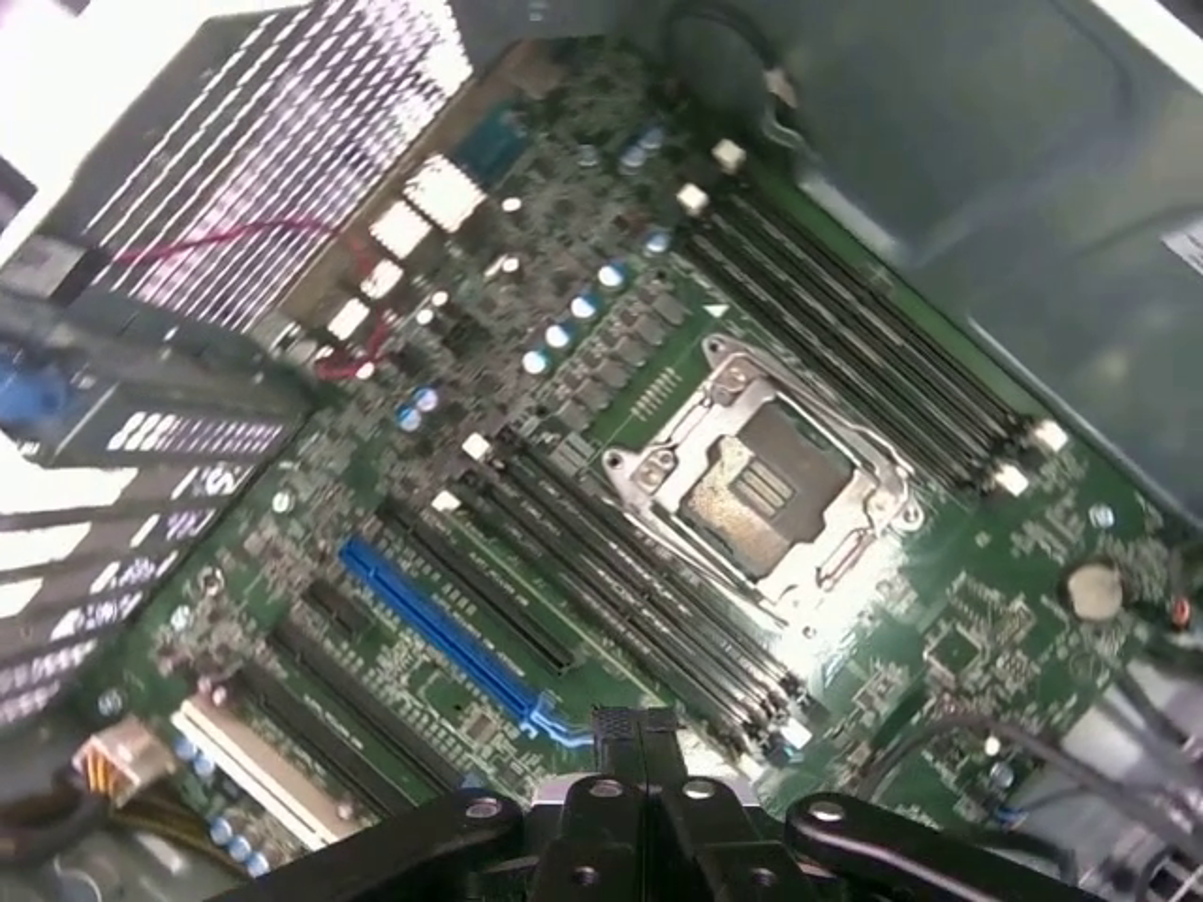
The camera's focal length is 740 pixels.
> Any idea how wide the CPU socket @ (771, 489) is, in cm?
8.3 centimetres.
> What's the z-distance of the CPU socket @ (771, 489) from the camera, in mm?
269 millimetres.
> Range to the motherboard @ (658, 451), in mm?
269 millimetres.
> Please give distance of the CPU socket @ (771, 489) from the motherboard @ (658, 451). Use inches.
1.7 inches.
